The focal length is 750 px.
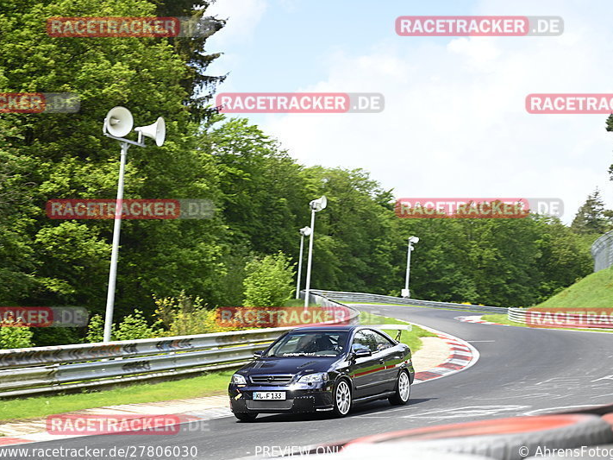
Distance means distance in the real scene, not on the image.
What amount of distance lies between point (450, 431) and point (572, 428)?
40cm

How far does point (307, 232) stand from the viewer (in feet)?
154

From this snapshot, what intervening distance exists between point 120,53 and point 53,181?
8.30 metres

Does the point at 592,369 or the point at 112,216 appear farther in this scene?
the point at 112,216

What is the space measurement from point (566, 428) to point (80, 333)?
36.2 m

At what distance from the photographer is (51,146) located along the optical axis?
34083 millimetres

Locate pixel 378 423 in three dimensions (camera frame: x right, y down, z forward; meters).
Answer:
(1.04, 2.80, 10.91)

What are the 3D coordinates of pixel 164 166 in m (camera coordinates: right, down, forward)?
(-7.53, -3.33, 39.70)

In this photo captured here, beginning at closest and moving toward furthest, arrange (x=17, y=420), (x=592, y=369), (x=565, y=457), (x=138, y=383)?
(x=565, y=457), (x=17, y=420), (x=138, y=383), (x=592, y=369)

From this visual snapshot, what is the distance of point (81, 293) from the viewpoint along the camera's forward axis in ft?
117

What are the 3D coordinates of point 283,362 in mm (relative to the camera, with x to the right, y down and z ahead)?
(-381, 2158, 12279)

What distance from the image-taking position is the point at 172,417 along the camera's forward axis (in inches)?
479

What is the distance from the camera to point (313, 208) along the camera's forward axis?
3907cm

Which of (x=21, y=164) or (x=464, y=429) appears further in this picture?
(x=21, y=164)

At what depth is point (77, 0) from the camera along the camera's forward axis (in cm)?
3415

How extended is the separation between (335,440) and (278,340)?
4.18m

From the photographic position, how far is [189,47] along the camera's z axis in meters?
51.4

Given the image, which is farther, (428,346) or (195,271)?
(195,271)

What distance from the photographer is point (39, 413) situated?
39.5 ft

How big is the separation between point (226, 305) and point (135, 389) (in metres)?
29.3

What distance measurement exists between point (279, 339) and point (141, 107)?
2721cm

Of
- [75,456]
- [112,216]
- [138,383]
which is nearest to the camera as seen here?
[75,456]

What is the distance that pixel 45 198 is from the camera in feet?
107
